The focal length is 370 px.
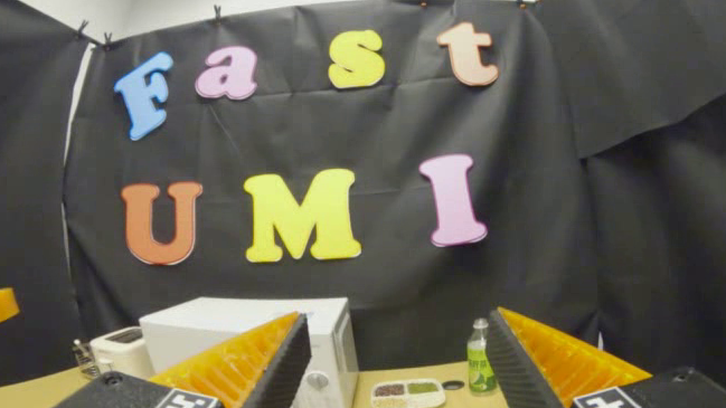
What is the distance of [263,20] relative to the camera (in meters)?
1.186

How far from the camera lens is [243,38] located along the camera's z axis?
46.37 inches

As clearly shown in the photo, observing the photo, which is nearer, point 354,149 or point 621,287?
point 621,287

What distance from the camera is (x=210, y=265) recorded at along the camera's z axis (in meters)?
1.072

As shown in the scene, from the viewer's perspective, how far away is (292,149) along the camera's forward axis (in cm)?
113.5

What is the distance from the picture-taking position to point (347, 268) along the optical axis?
1.061 meters

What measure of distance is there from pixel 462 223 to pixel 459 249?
9.2cm

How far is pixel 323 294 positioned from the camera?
1053 millimetres

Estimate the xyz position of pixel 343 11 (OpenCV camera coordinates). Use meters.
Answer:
(-0.084, -0.827, 1.180)

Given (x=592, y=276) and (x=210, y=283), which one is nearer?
(x=592, y=276)

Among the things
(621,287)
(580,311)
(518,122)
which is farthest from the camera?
(518,122)

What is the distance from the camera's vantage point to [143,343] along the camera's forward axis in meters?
0.621

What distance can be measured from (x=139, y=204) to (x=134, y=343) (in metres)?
0.644

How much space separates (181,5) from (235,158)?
4.595 ft

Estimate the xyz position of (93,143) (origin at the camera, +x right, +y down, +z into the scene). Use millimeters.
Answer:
(-1066, -237, 1091)

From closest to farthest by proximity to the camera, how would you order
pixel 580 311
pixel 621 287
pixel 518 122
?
pixel 621 287 → pixel 580 311 → pixel 518 122

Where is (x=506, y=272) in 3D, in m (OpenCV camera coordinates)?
(0.427, 0.241, 1.002)

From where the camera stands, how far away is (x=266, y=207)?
1114mm

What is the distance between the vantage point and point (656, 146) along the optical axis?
629 mm

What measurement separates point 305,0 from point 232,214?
0.993m

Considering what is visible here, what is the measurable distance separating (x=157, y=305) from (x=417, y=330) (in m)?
0.855

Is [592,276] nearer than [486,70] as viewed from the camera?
Yes

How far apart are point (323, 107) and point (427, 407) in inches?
40.41
